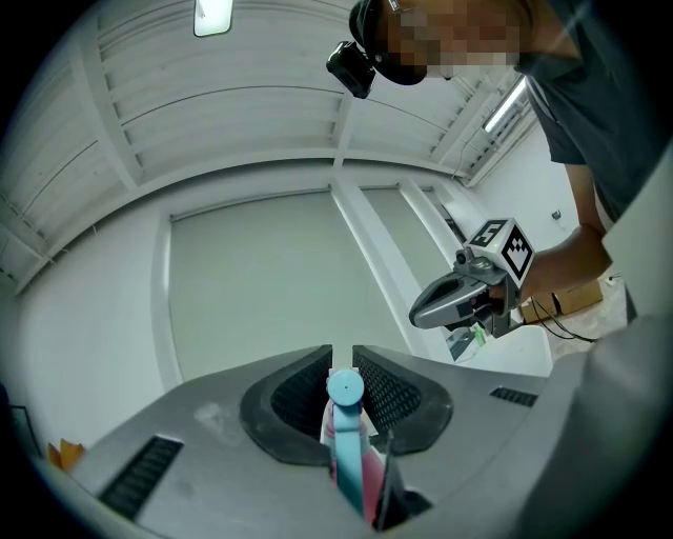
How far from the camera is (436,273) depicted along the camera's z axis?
146.9cm

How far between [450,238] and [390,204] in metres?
0.76

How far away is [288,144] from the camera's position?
1.14 metres

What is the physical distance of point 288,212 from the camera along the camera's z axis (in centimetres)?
128.3

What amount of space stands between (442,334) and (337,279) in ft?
2.92

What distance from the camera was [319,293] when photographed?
1.08 m

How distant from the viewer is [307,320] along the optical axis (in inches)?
38.61

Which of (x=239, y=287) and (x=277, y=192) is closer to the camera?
(x=239, y=287)

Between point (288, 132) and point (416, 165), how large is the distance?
1688 mm

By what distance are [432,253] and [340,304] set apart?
119.9 cm

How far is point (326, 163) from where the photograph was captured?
4.639 feet

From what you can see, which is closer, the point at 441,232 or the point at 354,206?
the point at 354,206

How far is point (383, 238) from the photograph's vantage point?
1.22 m

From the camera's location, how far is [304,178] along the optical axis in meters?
1.32

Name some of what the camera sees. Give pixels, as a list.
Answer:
- pink-and-blue spray bottle (346, 447)

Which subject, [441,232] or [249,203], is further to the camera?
[441,232]

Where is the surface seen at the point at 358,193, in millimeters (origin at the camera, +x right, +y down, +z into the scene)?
(188, -701, 1383)

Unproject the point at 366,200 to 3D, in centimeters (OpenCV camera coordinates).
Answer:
(26.1, -62.1, 136.6)
